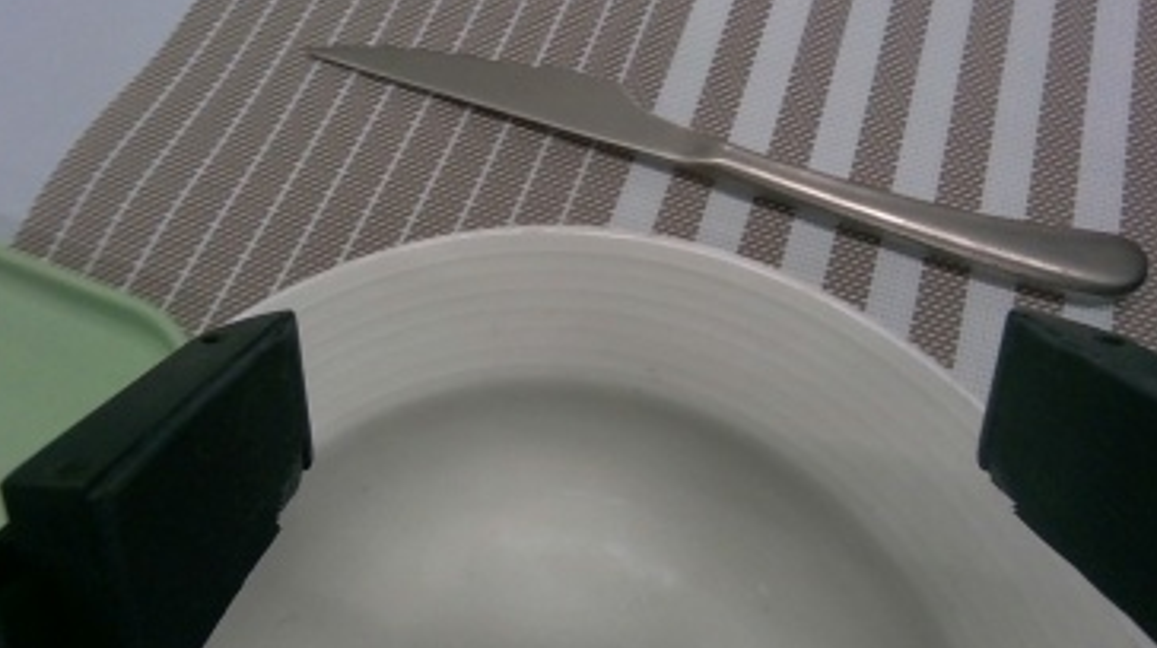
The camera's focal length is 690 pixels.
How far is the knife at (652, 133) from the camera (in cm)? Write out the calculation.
Real span ≈ 21.9 cm
Opposite edges: (357, 44), (1139, 280)
Span in the image = sqrt((1139 - 357)^2 + (280 - 44)^2) = 817 px
Depth = focal length * real span / span in the image = 690 * 21.9 / 817 = 18.5 cm
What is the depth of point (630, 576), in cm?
14.2
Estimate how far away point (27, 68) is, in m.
0.21
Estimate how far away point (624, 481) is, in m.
0.14
